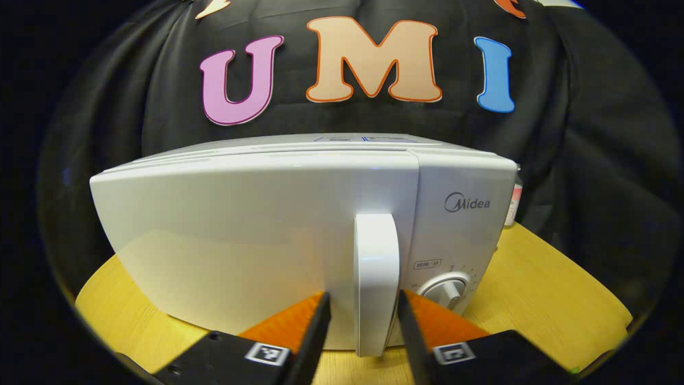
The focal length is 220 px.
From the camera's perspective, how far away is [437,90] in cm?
47.6

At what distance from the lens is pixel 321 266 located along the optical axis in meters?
0.128

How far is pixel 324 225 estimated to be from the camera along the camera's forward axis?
11.8cm

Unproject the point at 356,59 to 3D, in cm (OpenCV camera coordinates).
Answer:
(2.7, -38.2, 45.4)

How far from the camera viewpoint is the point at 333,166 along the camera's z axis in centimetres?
10.8

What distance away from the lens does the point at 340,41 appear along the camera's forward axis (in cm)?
43.6

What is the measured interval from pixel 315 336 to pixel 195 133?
0.712m

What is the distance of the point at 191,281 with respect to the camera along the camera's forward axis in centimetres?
14.5

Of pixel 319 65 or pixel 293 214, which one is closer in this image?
pixel 293 214

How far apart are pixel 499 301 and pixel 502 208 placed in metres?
0.218

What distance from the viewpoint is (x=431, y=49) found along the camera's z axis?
0.429 metres

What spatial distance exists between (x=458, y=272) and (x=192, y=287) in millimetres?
225

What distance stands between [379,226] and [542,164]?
2.326 feet

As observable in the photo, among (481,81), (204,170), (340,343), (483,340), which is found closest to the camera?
(483,340)

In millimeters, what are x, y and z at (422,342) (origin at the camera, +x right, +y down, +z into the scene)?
(35, 79, 72)

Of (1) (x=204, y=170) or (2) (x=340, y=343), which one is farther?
(2) (x=340, y=343)

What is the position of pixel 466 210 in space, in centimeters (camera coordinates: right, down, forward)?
(7.3, 1.2, 11.3)

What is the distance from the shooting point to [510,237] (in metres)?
0.354

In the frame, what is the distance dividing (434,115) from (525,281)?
48.6 centimetres

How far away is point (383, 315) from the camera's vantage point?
10.8 centimetres

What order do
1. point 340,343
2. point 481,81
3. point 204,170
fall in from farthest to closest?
point 481,81, point 340,343, point 204,170

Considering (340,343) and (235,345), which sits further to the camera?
(340,343)

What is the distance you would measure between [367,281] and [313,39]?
0.625 meters
